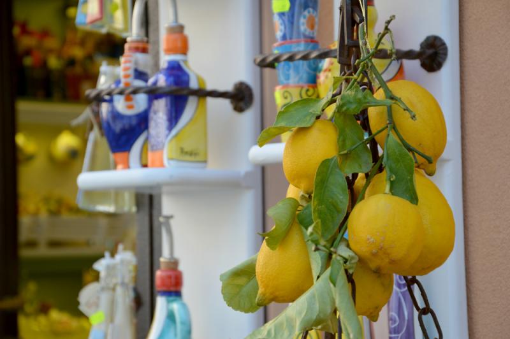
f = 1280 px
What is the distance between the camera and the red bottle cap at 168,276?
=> 153 centimetres
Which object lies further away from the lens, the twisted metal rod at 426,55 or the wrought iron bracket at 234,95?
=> The wrought iron bracket
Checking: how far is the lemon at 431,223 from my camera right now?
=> 99 centimetres
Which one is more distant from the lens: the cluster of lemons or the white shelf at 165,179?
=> The white shelf
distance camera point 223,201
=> 160 centimetres
